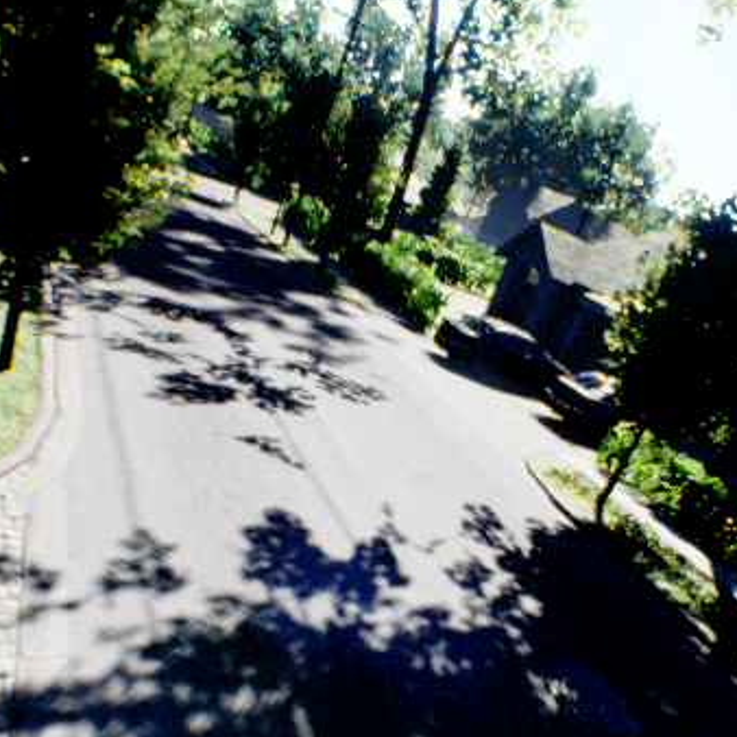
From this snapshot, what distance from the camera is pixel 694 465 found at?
15508 mm

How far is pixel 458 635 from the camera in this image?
746cm

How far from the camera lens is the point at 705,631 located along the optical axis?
9761 mm

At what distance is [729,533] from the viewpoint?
44.7 ft

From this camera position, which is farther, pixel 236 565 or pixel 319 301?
pixel 319 301

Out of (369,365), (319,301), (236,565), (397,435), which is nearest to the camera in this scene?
(236,565)

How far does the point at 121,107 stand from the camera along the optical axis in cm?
849

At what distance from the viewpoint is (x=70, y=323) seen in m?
12.6

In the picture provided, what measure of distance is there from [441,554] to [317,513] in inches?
70.6

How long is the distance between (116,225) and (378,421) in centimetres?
653

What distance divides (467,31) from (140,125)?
111 ft

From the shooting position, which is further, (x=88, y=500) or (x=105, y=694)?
(x=88, y=500)

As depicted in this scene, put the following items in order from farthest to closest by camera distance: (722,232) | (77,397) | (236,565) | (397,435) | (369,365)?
(369,365) > (397,435) > (722,232) > (77,397) > (236,565)

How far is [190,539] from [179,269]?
45.1ft

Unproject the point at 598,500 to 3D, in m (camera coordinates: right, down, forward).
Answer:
(4.59, 2.66, 13.45)

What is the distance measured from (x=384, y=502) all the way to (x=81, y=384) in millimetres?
4692

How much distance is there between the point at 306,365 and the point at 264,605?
364 inches

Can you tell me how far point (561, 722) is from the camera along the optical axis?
6582 millimetres

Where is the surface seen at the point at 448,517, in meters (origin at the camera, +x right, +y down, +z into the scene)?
(1.25, 2.35, 10.54)

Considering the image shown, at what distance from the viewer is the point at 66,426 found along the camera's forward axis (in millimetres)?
8903

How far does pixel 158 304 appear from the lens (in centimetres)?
1587

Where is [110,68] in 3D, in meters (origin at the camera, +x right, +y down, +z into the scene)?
(-2.56, -2.92, 7.69)
